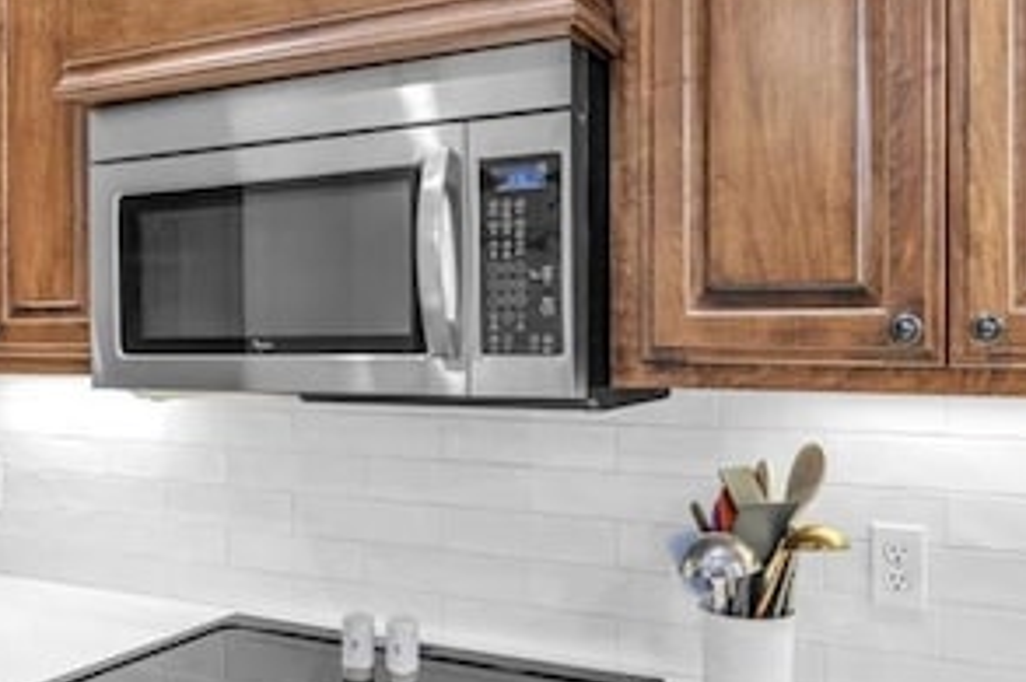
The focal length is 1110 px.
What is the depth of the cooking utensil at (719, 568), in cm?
148.1
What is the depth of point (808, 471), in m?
1.516
